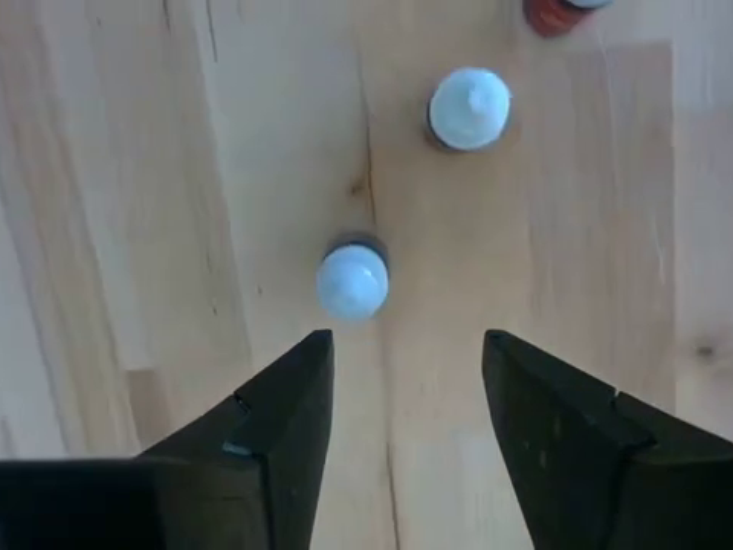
Along the camera's viewing axis, the point at (306, 442) is 78 mm out.
The distance from the camera to the point at (176, 156) comes out to 149 mm.
Taking depth into account, the point at (306, 442) and the point at (338, 523) are 111 mm apart.
